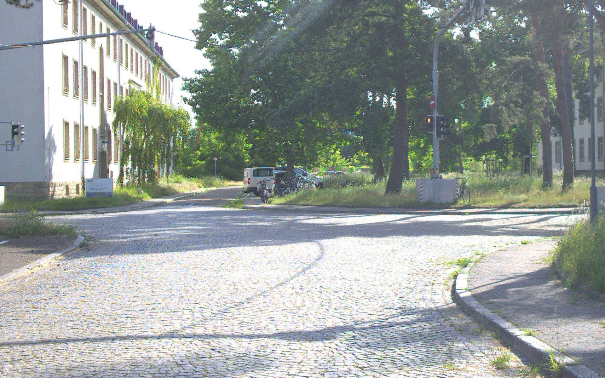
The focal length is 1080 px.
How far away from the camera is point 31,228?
24024 mm

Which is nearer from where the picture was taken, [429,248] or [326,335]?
[326,335]

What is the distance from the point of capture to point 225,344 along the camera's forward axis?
9494mm

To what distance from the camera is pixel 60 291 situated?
47.1 ft

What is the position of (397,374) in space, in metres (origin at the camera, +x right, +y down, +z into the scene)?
(0.74, 1.43, 8.22)

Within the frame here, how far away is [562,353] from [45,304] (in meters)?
6.77

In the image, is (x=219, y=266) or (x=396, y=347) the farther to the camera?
(x=219, y=266)

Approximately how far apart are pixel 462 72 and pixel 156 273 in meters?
28.7

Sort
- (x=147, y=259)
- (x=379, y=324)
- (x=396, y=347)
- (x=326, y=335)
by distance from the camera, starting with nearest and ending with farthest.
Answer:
(x=396, y=347)
(x=326, y=335)
(x=379, y=324)
(x=147, y=259)

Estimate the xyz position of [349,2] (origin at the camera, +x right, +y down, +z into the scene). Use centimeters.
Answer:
(208, -765, 4546)

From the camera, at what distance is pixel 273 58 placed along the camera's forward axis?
194 feet

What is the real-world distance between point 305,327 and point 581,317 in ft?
8.86

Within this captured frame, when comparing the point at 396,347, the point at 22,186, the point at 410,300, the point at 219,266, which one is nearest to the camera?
the point at 396,347

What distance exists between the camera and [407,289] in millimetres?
14258

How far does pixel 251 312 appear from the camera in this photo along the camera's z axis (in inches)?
463

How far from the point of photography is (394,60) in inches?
1922

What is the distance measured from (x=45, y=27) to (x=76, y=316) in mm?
42150

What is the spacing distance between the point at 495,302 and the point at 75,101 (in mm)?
47185

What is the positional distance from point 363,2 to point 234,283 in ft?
104

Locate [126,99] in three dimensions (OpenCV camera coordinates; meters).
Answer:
(-11.38, -5.56, 70.61)

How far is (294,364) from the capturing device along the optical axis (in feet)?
28.1

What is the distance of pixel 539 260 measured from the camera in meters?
17.4

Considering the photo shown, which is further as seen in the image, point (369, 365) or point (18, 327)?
point (18, 327)
